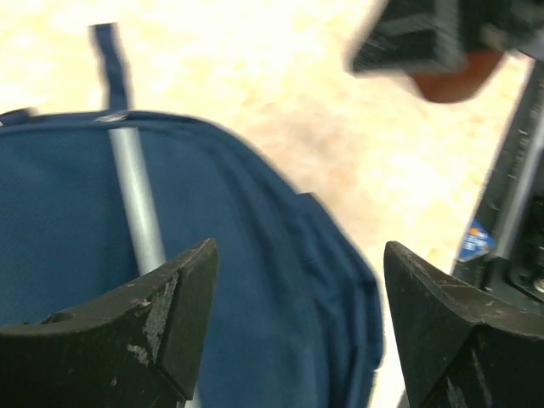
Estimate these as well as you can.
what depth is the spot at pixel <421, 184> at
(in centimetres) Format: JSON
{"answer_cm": 38.3}
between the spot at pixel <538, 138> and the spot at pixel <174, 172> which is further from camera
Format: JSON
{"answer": "spot at pixel <538, 138>"}
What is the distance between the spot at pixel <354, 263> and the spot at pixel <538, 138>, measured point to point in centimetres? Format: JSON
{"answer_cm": 34.2}
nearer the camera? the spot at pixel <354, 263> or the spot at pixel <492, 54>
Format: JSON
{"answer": "spot at pixel <354, 263>"}
